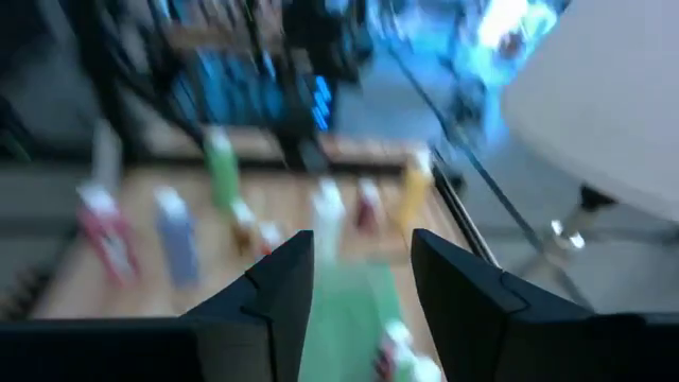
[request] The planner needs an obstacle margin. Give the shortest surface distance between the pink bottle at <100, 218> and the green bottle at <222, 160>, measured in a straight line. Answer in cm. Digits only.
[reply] 17.5
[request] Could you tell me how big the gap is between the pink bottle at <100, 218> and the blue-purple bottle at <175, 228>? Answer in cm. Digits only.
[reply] 4.7
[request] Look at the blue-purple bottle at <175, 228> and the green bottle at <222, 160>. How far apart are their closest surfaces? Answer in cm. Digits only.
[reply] 14.9
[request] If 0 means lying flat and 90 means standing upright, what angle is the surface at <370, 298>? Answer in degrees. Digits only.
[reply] 1
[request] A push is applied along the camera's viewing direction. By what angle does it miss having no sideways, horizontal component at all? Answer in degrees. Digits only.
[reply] 51
